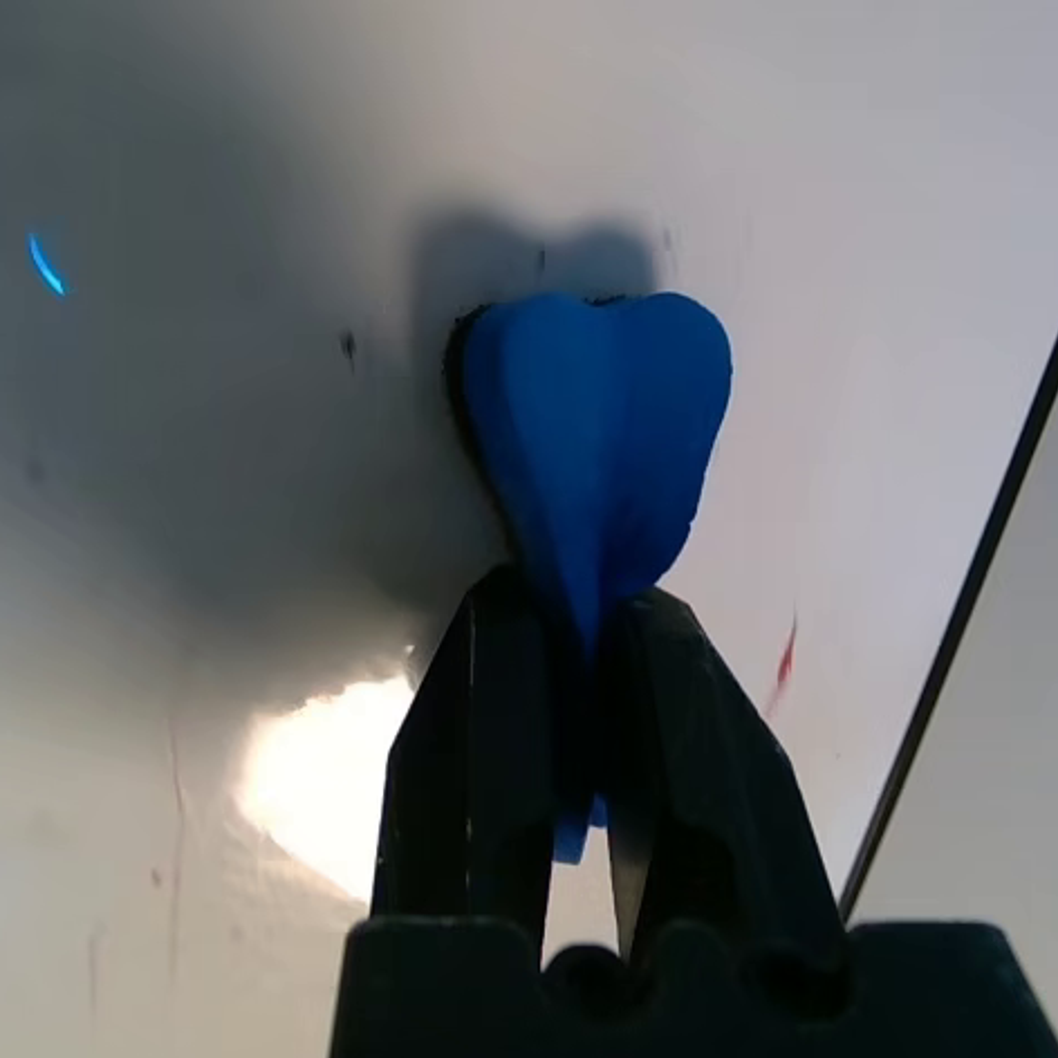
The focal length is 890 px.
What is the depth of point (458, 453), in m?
0.120
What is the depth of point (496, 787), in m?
0.081
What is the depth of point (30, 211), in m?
0.086
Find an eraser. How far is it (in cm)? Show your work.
Position in the image: (597, 460)
Endpoints: (496, 507), (728, 404)
Size in pixels = sqrt((728 - 496)^2 + (507 - 404)^2) = 254 px
Physical size: about 3.3 cm
Depth = focal length * physical size / size in pixels = 890 * 3.3 / 254 = 11.6 cm
